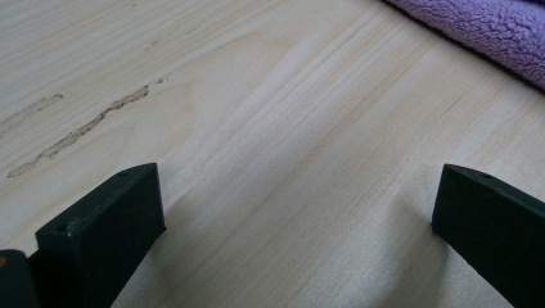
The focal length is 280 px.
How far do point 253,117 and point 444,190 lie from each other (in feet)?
0.24

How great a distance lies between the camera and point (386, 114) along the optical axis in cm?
11.9

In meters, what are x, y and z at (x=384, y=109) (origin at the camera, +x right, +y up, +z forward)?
(0.048, 0.019, 0.120)

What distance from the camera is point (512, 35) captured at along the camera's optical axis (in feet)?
0.39

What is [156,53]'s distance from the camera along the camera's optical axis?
13.5 cm

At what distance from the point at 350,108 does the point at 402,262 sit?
63 millimetres

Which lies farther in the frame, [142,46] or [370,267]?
[142,46]

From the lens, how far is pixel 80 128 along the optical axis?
11.6 cm

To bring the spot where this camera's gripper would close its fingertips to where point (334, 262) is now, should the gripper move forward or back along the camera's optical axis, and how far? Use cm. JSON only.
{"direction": "back", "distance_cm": 2.1}

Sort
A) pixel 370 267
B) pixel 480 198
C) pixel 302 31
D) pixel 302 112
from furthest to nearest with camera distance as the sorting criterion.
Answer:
pixel 302 31, pixel 302 112, pixel 370 267, pixel 480 198

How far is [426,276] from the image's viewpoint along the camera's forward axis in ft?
0.30

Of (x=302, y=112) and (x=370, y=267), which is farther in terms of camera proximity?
(x=302, y=112)

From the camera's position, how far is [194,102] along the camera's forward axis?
122mm

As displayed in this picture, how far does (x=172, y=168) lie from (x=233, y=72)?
0.173 feet

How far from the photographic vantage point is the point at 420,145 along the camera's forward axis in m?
0.11

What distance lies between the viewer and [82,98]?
4.83 inches

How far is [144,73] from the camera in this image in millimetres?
129

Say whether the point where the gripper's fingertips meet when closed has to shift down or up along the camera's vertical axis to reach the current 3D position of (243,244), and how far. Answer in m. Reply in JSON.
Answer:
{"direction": "down", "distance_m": 0.023}

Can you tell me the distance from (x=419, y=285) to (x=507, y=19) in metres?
0.12

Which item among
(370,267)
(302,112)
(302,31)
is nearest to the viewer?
(370,267)

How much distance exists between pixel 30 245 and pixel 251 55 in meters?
0.11

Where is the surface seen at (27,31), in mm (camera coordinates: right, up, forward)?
(-125, 63, 142)

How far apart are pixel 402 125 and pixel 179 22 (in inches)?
4.77

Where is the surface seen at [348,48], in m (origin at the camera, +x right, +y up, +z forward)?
(0.037, 0.052, 0.137)

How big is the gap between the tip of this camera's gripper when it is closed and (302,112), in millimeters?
26

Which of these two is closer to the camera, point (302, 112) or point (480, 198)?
point (480, 198)

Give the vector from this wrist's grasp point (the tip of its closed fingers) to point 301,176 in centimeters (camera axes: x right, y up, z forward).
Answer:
(0.1, -0.1, -0.7)
